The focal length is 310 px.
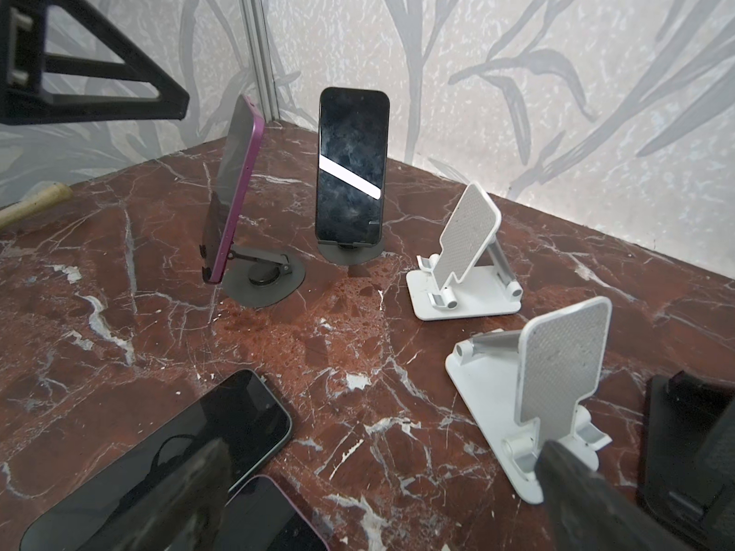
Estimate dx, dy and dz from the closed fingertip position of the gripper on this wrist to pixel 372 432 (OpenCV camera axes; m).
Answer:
(-0.001, 0.058, 0.136)

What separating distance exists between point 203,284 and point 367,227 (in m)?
0.184

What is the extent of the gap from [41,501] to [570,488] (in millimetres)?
298

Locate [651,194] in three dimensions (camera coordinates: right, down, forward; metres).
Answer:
(0.373, -0.099, 0.390)

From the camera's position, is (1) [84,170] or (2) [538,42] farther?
(1) [84,170]

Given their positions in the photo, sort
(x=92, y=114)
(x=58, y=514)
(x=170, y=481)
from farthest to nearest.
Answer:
(x=58, y=514) > (x=92, y=114) > (x=170, y=481)

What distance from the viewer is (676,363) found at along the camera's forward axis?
0.878 ft

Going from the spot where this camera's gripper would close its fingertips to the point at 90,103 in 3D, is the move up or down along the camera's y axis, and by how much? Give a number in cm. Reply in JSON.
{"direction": "up", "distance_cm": 13.1}

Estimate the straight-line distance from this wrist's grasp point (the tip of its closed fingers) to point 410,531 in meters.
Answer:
0.135

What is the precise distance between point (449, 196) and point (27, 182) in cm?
66.9

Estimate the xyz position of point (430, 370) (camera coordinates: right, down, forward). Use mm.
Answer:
(55, 76, 265)

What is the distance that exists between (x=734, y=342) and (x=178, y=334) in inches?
20.87

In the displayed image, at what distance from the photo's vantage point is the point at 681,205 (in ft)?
1.234

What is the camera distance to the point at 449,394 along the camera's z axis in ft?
0.820

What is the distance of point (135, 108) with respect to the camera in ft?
0.575

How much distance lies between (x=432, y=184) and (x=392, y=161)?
102mm

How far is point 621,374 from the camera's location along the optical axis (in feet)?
0.853

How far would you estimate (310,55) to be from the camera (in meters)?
0.632

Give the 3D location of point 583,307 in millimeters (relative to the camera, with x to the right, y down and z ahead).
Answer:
(121, 17, 167)

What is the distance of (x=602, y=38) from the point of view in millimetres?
356

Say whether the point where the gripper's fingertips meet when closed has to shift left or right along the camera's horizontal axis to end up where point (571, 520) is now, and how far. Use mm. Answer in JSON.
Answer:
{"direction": "right", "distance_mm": 48}

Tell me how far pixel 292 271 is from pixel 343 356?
0.121m

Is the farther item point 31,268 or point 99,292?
point 31,268

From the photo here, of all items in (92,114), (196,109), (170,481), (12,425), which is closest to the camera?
(170,481)

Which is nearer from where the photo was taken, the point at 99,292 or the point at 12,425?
the point at 12,425

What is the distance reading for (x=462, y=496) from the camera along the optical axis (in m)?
0.200

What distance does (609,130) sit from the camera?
38.9cm
